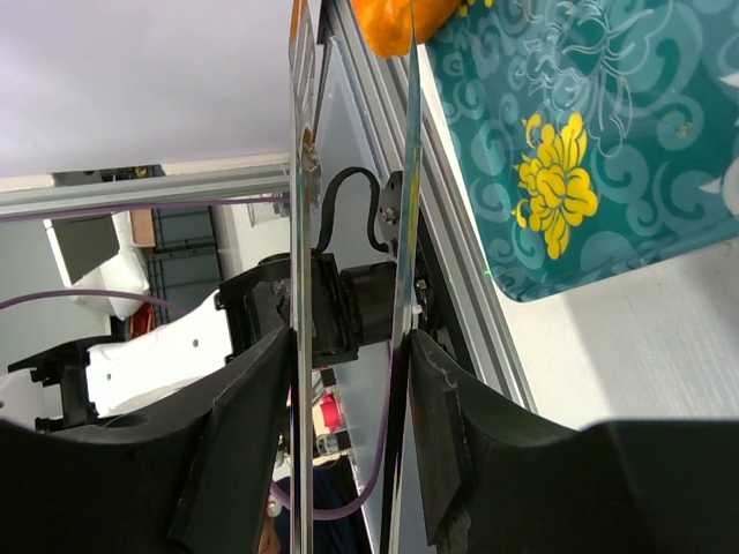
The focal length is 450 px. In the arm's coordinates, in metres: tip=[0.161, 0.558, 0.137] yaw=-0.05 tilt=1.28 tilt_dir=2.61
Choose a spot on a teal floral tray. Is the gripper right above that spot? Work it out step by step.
Teal floral tray: pixel (591, 110)
Where the gripper would land: (621, 289)
Error right in the image ≈ -0.026 m
Error up in the image ≈ 0.068 m
Image right, in the arm's axes = (cos(yaw), sin(yaw)) = (cos(-0.05), sin(-0.05)) = (0.999, -0.050)
Image up, in the arm's axes = (-sin(yaw), cos(yaw)) = (0.050, 0.999)
Move = error right × image right + error up × image up = -0.026 × (0.999, -0.050) + 0.068 × (0.050, 0.999) = (-0.023, 0.069) m
New position = tip + move = (0.161, 0.558) + (-0.023, 0.069) = (0.138, 0.627) m
Length of the move = √((-0.023)² + 0.069²) = 0.073 m
Lined up (within 0.02 m)? 0.073 ≥ 0.02, so no
